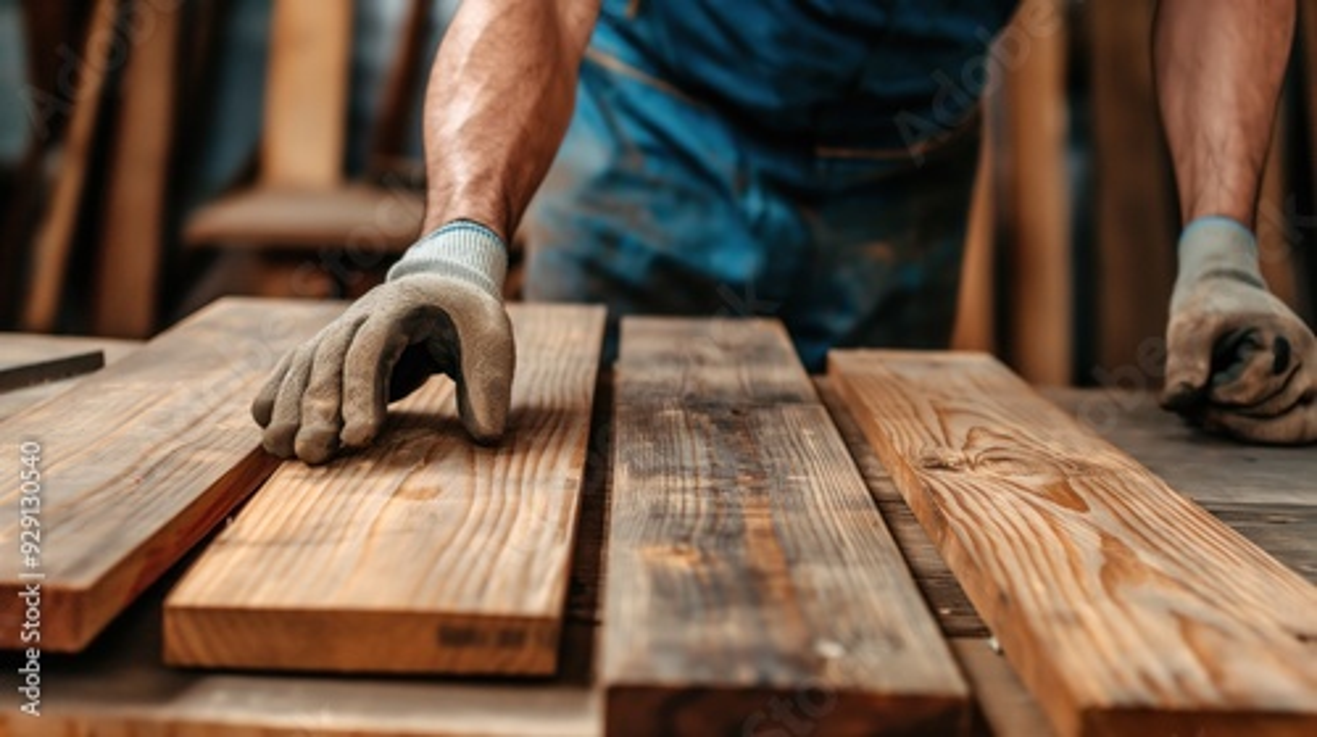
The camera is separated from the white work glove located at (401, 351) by 4 ft.
